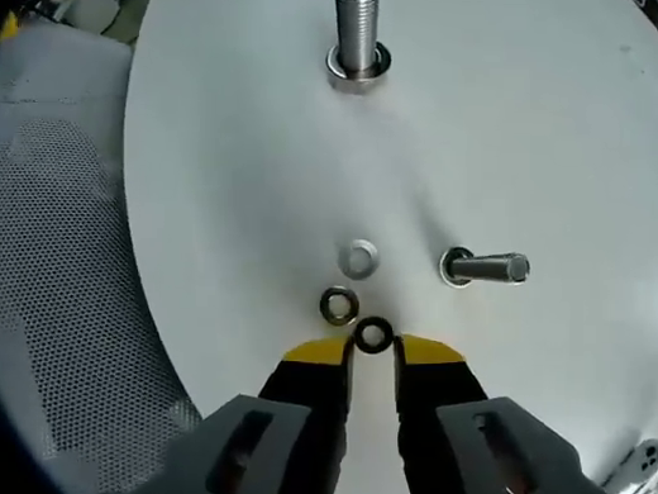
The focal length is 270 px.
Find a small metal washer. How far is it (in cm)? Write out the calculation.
Pixel: (357, 247)
Edges: (339, 259), (378, 259)
Apparent span = 378 - 339 = 39 px
Actual span ~ 1.9 cm
Distance = focal length * actual span / apparent span = 270 * 1.9 / 39 = 13.2 cm
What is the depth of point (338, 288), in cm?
12.5
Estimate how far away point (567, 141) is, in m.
0.141
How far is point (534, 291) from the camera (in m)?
0.125
